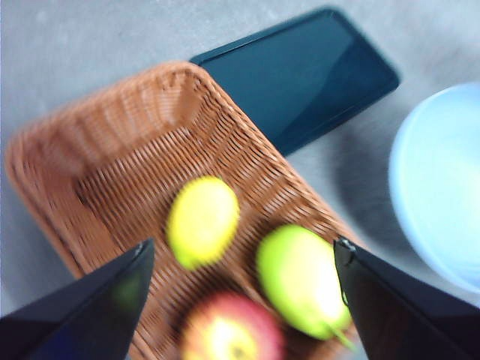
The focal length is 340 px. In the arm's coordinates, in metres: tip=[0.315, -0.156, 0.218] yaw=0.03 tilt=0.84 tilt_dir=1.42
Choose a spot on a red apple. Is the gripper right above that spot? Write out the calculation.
Red apple: pixel (229, 333)
Where the gripper would land: (211, 298)
Offset right in the picture ≈ 0.012 m
Offset up in the picture ≈ -0.023 m
Picture right, in the arm's axes = (cos(yaw), sin(yaw)) = (cos(0.03), sin(0.03)) = (1.000, 0.030)
Picture up, in the arm's axes = (-sin(yaw), cos(yaw)) = (-0.030, 1.000)
Move = offset right × picture right + offset up × picture up = 0.012 × (1.000, 0.030) + (-0.023) × (-0.030, 1.000) = (0.013, -0.023) m
Target = tip + move = (0.315, -0.156) + (0.013, -0.023) = (0.328, -0.179) m
Distance to move = √(0.013² + (-0.023)²) = 0.026 m
Lined up (within 0.02 m)? 0.026 ≥ 0.02, so no
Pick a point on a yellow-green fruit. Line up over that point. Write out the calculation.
Yellow-green fruit: pixel (304, 281)
Where the gripper would land: (211, 298)
Offset right in the picture ≈ 0.069 m
Offset up in the picture ≈ 0.012 m
Picture right, in the arm's axes = (cos(yaw), sin(yaw)) = (cos(0.03), sin(0.03)) = (1.000, 0.030)
Picture up, in the arm's axes = (-sin(yaw), cos(yaw)) = (-0.030, 1.000)
Move = offset right × picture right + offset up × picture up = 0.069 × (1.000, 0.030) + 0.012 × (-0.030, 1.000) = (0.069, 0.014) m
Target = tip + move = (0.315, -0.156) + (0.069, 0.014) = (0.384, -0.142) m
Distance to move = √(0.069² + 0.014²) = 0.070 m
Lined up already (within 0.02 m)? 0.070 ≥ 0.02, so no
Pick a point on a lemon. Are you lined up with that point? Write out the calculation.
Lemon: pixel (203, 220)
Where the gripper would land: (211, 298)
Offset right in the picture ≈ -0.009 m
Offset up in the picture ≈ 0.062 m
Picture right, in the arm's axes = (cos(yaw), sin(yaw)) = (cos(0.03), sin(0.03)) = (1.000, 0.030)
Picture up, in the arm's axes = (-sin(yaw), cos(yaw)) = (-0.030, 1.000)
Move = offset right × picture right + offset up × picture up = -0.009 × (1.000, 0.030) + 0.062 × (-0.030, 1.000) = (-0.011, 0.062) m
Target = tip + move = (0.315, -0.156) + (-0.011, 0.062) = (0.304, -0.094) m
Distance to move = √((-0.011)² + 0.062²) = 0.063 m
Lined up (within 0.02 m)? 0.063 ≥ 0.02, so no
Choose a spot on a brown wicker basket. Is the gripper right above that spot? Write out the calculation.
Brown wicker basket: pixel (113, 135)
Where the gripper would land: (211, 298)
Offset right in the picture ≈ -0.099 m
Offset up in the picture ≈ 0.158 m
Picture right, in the arm's axes = (cos(yaw), sin(yaw)) = (cos(0.03), sin(0.03)) = (1.000, 0.030)
Picture up, in the arm's axes = (-sin(yaw), cos(yaw)) = (-0.030, 1.000)
Move = offset right × picture right + offset up × picture up = -0.099 × (1.000, 0.030) + 0.158 × (-0.030, 1.000) = (-0.104, 0.155) m
Target = tip + move = (0.315, -0.156) + (-0.104, 0.155) = (0.211, -0.001) m
Distance to move = √((-0.104)² + 0.155²) = 0.187 m
Lined up (within 0.02 m)? 0.187 ≥ 0.02, so no
